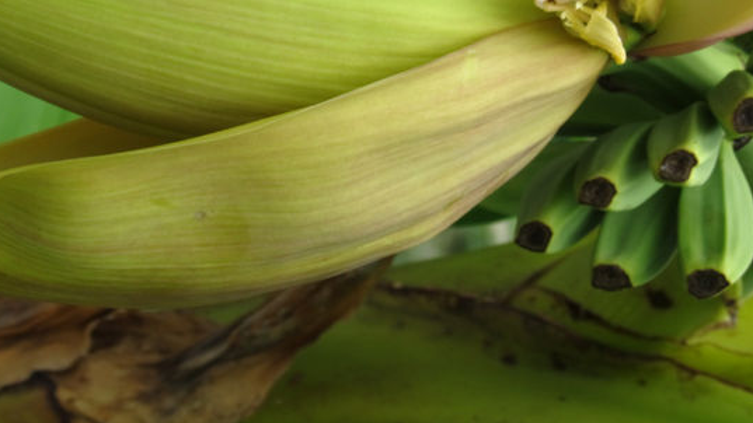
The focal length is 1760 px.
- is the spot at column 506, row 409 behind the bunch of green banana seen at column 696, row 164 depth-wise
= yes
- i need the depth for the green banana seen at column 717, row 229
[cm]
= 52.0
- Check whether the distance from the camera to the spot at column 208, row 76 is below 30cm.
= no
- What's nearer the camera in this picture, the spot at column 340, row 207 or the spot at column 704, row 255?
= spot at column 340, row 207
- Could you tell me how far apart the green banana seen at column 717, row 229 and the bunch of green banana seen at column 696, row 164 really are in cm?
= 3.5
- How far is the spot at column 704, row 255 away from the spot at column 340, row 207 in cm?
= 13.3
